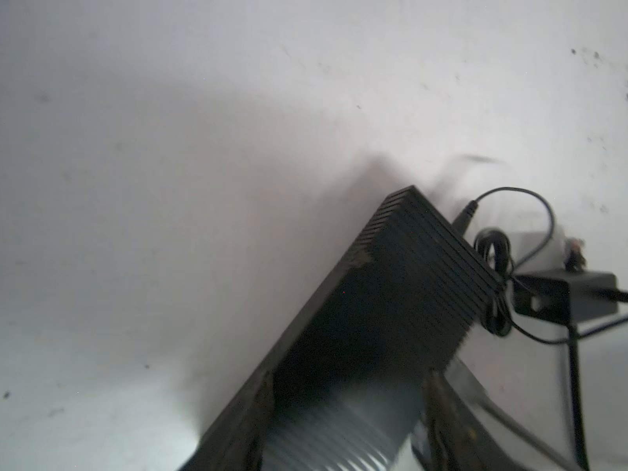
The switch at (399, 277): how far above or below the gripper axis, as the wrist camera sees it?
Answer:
up 1.7 cm
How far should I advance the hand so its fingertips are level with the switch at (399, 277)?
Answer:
around 3.5 cm
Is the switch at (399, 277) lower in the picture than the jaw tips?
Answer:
no
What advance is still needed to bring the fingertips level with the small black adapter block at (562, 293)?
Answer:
around 5.7 cm
